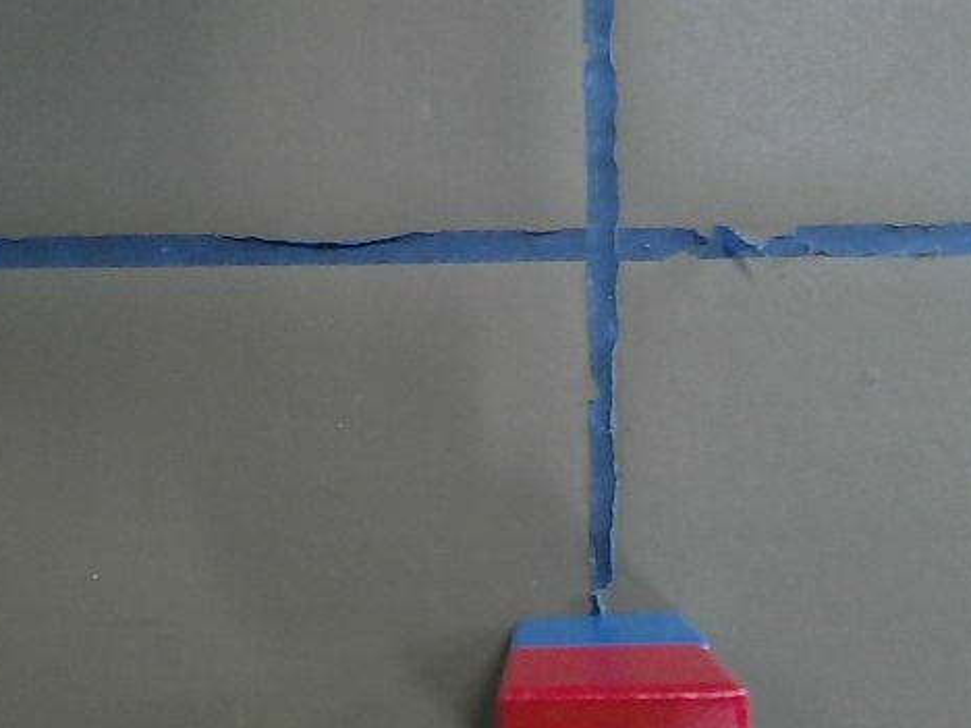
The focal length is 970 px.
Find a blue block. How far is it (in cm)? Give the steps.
Pixel: (650, 627)
Edges: (515, 630), (698, 630)
Span in the image = 698 - 515 = 183 px
Physical span: about 5.1 cm
Depth = focal length * physical span / span in the image = 970 * 5.1 / 183 = 27.0 cm
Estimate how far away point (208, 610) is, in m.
0.294
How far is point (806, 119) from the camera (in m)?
0.293
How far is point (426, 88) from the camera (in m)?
0.296
